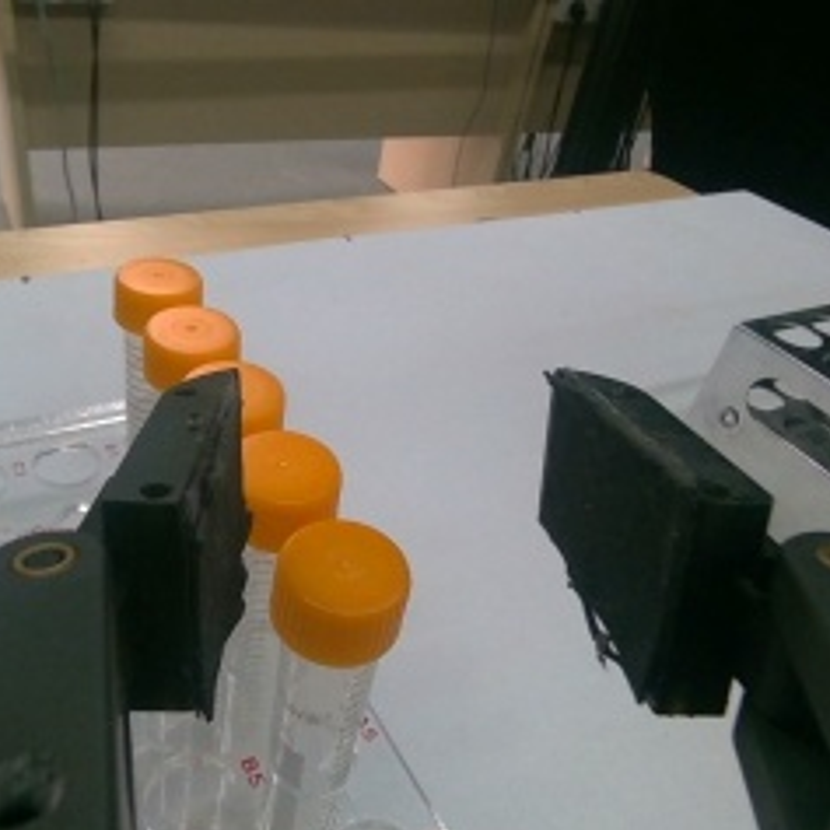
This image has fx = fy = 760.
**Question:** To drag a cursor across this photo from the orange-capped tube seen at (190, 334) to the orange cap seen at (341, 583), which way would you move the mouse, right or left?
A. right
B. left
**Answer:** A.

**Question:** After rotating the frame by 180°, which direction from the orange-capped tube, left or right, would you look to find the orange cap seen at (341, 583)?
A. right
B. left
**Answer:** B.

